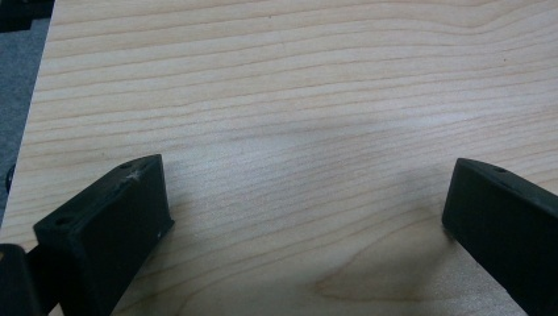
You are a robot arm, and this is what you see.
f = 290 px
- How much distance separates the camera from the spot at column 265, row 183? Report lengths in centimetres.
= 11.3
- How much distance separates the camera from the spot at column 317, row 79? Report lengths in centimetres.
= 13.2
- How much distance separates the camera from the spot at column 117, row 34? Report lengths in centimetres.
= 14.3
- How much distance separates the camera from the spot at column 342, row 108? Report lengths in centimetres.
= 12.6
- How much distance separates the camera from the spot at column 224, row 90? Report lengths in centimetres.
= 13.0
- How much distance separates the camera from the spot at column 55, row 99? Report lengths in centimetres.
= 12.8
